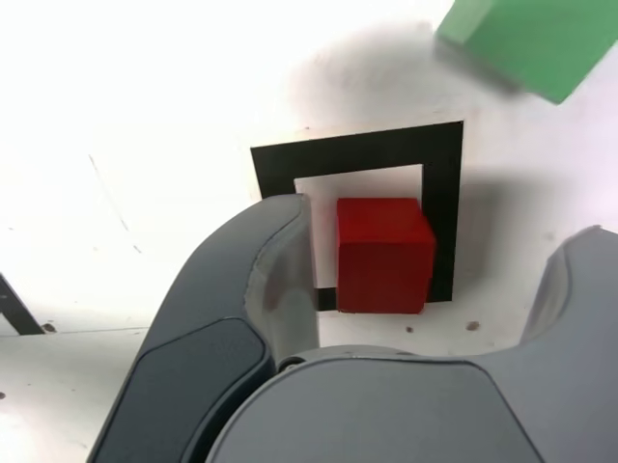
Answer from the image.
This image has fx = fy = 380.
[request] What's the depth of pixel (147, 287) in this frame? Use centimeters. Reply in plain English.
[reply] Looking through the camera, pixel (147, 287) is about 22.6 cm away.
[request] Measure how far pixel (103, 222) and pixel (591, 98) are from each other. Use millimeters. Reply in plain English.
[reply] The distance separating pixel (103, 222) and pixel (591, 98) is roughly 240 mm.
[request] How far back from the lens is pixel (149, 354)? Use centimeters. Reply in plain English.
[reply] Pixel (149, 354) has a depth from the camera of 7.0 cm.
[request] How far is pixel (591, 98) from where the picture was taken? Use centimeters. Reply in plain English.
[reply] Looking through the camera, pixel (591, 98) is about 15.8 cm away.
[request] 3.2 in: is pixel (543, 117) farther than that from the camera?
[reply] Yes
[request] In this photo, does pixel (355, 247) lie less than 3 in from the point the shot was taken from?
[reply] No
